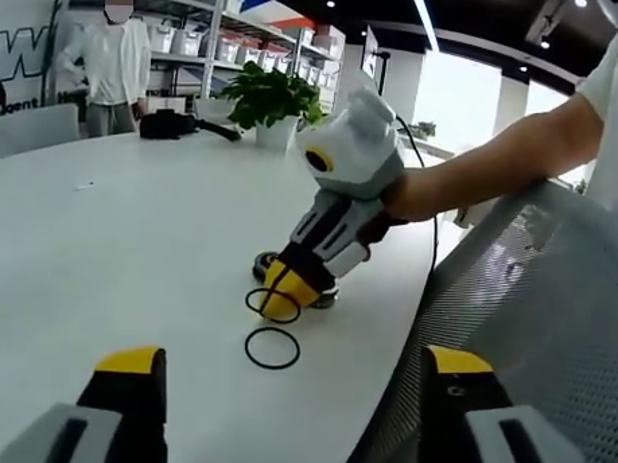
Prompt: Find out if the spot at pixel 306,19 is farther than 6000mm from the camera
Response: nope

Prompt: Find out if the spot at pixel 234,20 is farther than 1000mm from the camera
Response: yep

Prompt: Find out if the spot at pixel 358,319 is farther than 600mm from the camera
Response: nope

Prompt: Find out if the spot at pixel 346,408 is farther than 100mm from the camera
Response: yep

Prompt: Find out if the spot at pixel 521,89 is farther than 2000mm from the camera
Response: yep

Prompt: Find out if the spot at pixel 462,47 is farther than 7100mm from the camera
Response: nope

